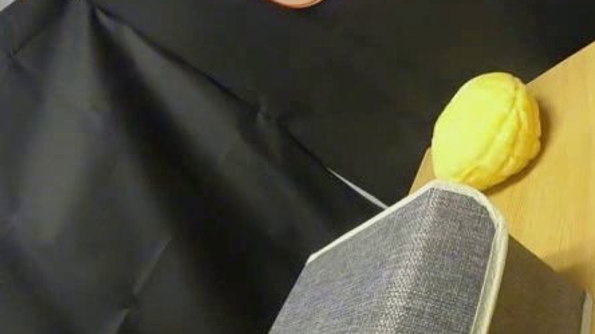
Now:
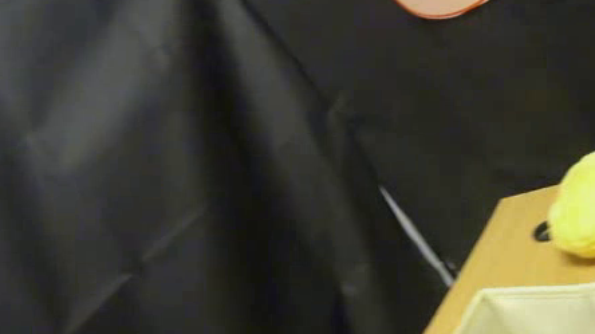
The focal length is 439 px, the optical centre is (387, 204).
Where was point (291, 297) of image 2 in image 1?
[275, 291]
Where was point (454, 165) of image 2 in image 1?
[382, 132]
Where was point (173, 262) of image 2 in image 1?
[161, 286]
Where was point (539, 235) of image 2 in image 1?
hidden
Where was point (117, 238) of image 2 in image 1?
[109, 279]
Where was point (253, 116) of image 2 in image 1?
[190, 141]
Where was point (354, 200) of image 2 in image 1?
[303, 189]
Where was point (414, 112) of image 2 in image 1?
[326, 95]
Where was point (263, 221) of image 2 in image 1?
[228, 231]
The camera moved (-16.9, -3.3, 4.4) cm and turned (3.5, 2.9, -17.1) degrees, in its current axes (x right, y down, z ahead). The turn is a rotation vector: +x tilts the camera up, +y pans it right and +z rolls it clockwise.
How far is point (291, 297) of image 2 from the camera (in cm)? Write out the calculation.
Same point in image 1: (275, 291)
Lens distortion: too large to triangulate
Depth by eye: about 91.3 cm
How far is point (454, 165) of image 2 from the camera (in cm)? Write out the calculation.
Same point in image 1: (382, 132)
Lens distortion: too large to triangulate
Depth by eye: about 99.2 cm
